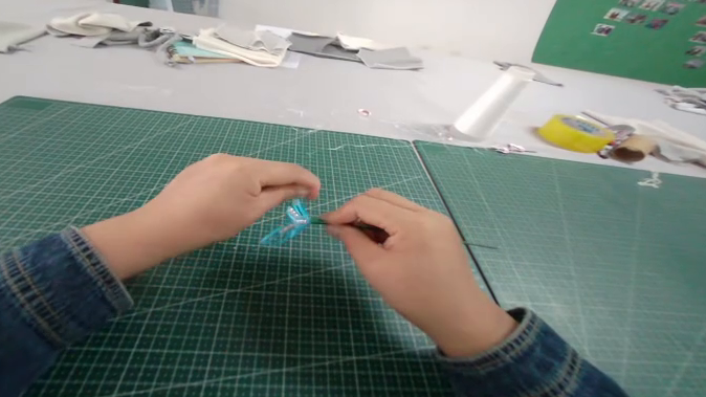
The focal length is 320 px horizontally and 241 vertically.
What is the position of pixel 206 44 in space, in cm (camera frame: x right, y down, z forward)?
(-33.9, -46.4, 63.0)

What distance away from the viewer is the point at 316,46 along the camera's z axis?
0.835 m

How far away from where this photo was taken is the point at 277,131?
0.476m

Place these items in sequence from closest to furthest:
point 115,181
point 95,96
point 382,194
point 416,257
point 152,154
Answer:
point 416,257
point 382,194
point 115,181
point 152,154
point 95,96

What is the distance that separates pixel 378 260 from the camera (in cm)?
24.0

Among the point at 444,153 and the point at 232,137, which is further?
the point at 444,153

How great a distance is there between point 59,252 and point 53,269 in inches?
0.46

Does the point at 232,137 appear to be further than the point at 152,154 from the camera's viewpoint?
Yes

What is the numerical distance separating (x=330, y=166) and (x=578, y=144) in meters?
0.554

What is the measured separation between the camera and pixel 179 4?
184.0cm

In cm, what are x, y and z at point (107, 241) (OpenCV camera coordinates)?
(-15.1, 3.5, 19.8)

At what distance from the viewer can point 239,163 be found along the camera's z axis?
22.8 cm

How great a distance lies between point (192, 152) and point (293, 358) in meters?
0.301

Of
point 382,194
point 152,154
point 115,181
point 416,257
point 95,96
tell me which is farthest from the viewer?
point 95,96

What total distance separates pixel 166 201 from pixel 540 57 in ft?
15.063

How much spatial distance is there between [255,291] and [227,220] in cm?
10.6

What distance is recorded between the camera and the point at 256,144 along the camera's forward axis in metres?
0.442

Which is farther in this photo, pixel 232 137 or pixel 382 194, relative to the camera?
pixel 232 137

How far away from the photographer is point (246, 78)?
1.953 ft

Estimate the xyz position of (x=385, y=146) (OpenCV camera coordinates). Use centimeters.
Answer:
(5.2, -11.0, 52.2)

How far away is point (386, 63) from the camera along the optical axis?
849mm

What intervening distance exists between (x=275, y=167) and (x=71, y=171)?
26.8 centimetres

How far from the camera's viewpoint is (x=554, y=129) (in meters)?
0.705
